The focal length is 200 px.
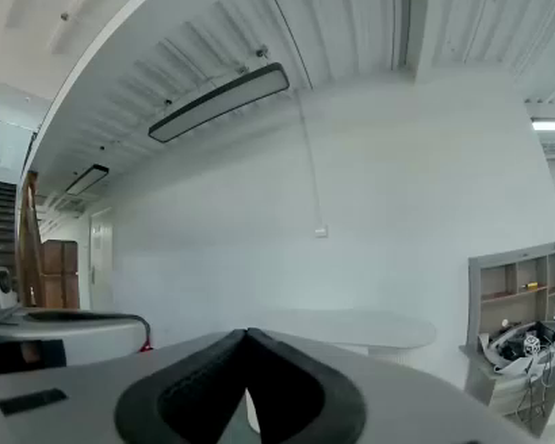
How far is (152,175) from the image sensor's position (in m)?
2.351

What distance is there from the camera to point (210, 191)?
1938 millimetres

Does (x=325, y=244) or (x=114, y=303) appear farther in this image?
(x=114, y=303)

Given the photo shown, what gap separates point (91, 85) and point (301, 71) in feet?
5.729

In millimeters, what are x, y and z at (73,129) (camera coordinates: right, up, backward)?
(-2119, 1024, -1430)

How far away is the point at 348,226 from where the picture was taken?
1.457 metres

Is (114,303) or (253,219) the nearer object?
(253,219)

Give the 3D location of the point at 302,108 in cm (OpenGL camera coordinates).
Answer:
(24.2, 99.9, -170.3)

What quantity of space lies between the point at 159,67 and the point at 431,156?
82.50 inches

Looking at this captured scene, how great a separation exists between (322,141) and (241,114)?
0.907 meters

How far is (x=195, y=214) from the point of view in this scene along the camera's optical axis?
1.973 meters

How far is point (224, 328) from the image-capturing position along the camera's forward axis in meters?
1.687

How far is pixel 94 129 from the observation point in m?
1.566

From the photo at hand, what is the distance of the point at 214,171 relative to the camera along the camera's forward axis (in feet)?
6.421

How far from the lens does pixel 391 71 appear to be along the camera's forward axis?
4.769ft

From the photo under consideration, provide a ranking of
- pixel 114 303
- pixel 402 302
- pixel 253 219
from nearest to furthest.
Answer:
1. pixel 402 302
2. pixel 253 219
3. pixel 114 303

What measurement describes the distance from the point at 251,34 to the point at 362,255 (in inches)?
66.66

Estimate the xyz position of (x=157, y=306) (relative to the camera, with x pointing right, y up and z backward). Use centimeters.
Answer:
(-136.7, -99.6, -201.7)

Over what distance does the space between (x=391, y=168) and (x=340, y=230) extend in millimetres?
585

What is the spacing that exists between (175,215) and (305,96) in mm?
1797

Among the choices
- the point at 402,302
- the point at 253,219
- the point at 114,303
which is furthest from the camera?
the point at 114,303

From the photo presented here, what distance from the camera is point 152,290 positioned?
2080 mm

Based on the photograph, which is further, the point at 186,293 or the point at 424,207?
the point at 186,293
